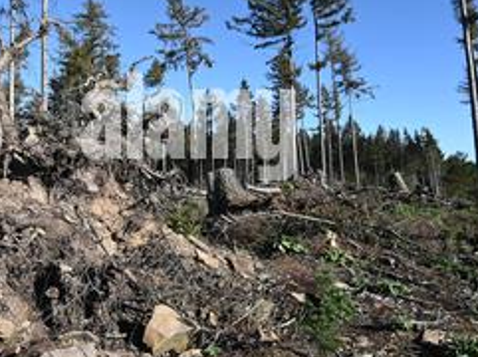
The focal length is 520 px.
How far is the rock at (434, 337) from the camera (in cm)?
468.8
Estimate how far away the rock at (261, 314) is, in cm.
500.4
